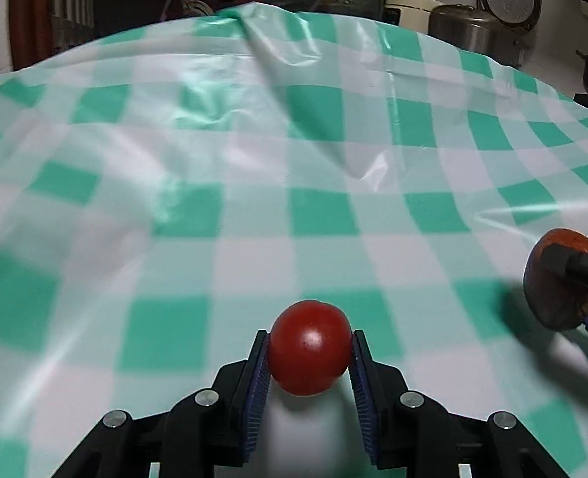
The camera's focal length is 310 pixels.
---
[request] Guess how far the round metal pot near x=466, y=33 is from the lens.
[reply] approximately 23.3 inches
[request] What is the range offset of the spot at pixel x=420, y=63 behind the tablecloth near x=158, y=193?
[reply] approximately 2.2 inches
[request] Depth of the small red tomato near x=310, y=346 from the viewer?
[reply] approximately 3.9 inches
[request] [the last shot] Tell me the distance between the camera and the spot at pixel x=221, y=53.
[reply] approximately 10.4 inches
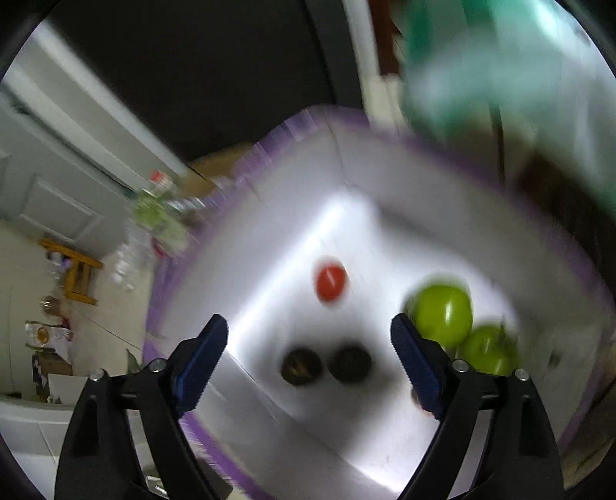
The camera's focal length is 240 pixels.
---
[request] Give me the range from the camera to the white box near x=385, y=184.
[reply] approximately 6.9 inches
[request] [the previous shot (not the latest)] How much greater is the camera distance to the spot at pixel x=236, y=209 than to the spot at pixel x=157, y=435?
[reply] approximately 6.8 inches
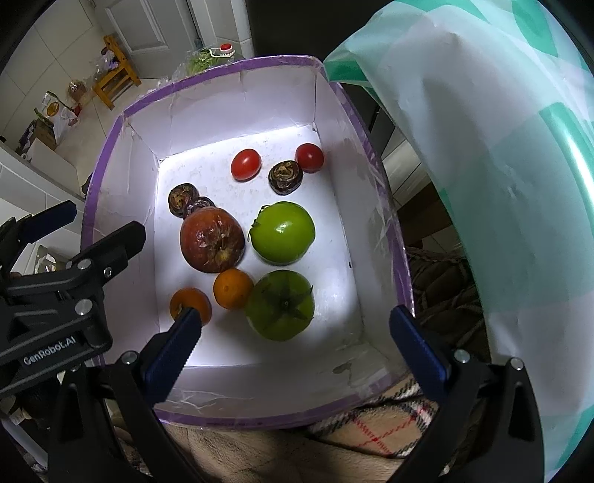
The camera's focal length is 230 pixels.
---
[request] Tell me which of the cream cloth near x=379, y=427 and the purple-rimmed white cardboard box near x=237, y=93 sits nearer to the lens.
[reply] the cream cloth
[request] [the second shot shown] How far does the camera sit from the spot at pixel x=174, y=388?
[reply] approximately 2.3 inches
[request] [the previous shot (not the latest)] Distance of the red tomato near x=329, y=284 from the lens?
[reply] approximately 7.9 inches
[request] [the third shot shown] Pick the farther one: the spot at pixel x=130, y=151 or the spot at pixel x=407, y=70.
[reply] the spot at pixel x=130, y=151
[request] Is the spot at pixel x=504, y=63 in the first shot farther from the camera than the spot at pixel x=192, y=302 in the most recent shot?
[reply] yes
